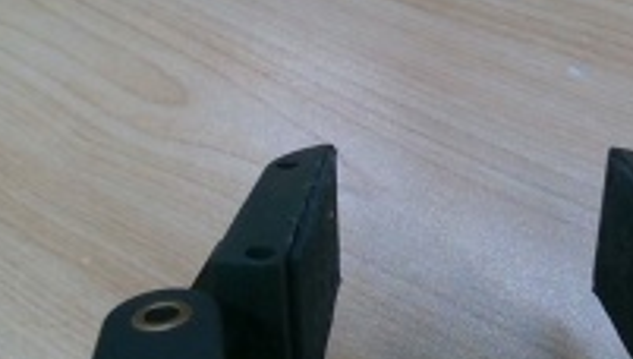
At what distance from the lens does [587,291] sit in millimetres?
118

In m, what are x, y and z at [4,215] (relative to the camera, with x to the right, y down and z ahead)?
(-0.062, 0.007, 0.148)

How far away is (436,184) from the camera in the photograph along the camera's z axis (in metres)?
0.135

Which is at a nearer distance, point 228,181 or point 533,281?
point 533,281

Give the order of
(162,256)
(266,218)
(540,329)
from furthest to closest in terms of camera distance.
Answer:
(162,256) > (540,329) > (266,218)

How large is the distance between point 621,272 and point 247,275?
0.051 meters

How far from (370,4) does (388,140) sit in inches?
1.61

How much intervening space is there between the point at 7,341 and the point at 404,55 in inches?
3.84

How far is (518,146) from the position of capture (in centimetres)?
13.7

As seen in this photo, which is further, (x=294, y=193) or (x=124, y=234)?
(x=124, y=234)

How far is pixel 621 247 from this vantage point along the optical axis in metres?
0.089

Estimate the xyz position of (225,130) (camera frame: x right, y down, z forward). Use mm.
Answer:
(-19, -10, 151)

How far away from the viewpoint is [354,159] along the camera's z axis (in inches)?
5.59

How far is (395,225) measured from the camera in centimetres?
13.2

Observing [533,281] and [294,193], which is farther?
[533,281]

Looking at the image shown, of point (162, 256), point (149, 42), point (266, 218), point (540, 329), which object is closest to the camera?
point (266, 218)

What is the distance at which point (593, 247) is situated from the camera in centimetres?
12.2

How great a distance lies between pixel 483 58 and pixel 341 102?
0.110ft

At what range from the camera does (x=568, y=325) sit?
115mm

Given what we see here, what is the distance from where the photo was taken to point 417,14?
0.161 meters

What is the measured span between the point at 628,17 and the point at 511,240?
0.216 feet

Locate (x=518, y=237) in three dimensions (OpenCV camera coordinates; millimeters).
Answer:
(38, 11, 126)

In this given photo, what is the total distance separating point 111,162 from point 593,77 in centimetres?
10.5
